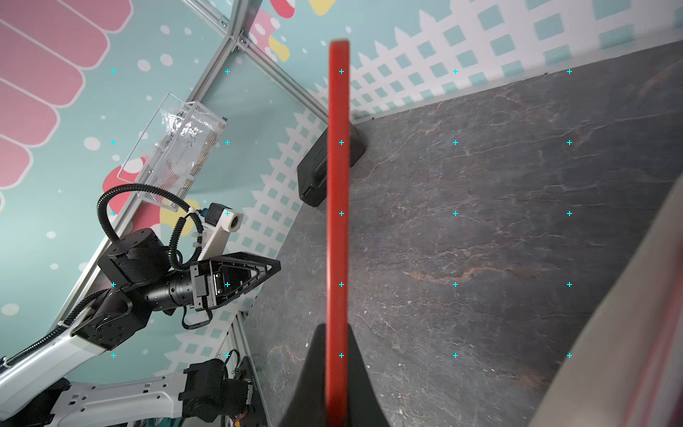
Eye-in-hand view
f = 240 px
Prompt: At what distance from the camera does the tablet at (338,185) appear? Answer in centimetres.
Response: Roughly 6.2 cm

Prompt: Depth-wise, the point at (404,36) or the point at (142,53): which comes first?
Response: The point at (404,36)

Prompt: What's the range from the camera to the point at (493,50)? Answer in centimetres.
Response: Roughly 40.8 cm

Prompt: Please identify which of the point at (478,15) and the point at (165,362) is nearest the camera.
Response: The point at (478,15)

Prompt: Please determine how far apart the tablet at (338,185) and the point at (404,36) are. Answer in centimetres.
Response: Roughly 53.0 cm

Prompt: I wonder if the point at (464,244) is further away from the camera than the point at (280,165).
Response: No

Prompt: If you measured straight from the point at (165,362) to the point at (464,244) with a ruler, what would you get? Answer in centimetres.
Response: Roughly 91.2 cm

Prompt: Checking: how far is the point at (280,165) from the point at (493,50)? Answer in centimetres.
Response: Roughly 65.0 cm

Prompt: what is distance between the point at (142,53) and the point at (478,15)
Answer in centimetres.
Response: Roughly 78.4 cm

